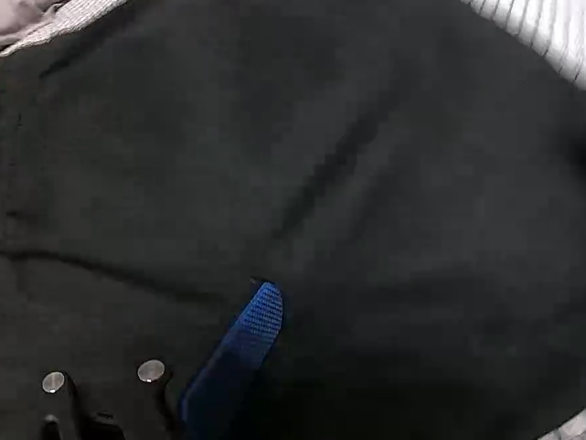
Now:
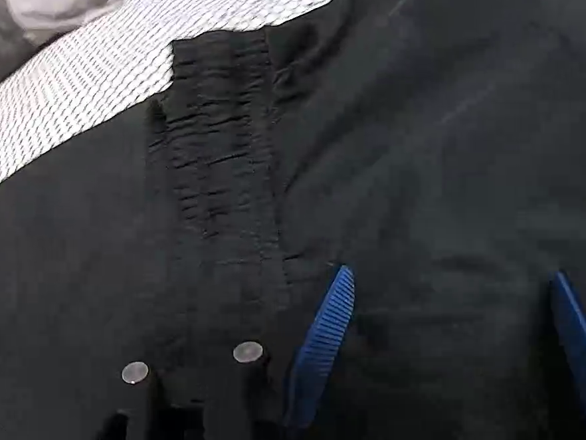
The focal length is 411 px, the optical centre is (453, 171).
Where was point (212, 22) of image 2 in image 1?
hidden
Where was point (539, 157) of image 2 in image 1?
[182, 161]
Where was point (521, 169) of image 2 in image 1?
[162, 173]
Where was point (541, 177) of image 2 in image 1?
[176, 182]
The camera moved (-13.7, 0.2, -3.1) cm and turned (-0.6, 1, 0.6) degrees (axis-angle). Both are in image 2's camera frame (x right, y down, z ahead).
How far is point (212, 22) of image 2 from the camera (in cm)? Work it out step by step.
In image 1: hidden, so can't triangulate
Depth by eye ≈ 26.4 cm
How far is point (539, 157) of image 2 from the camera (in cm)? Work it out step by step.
In image 1: (182, 161)
Lens distortion: too large to triangulate
Depth by eye ≈ 15.9 cm
